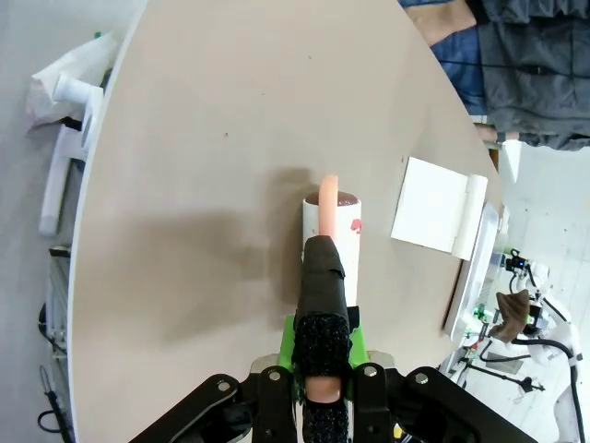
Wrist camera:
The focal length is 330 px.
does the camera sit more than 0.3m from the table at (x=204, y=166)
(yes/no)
No
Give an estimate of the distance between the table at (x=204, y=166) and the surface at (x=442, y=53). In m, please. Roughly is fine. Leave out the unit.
0.57
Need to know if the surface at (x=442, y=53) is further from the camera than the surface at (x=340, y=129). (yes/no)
Yes
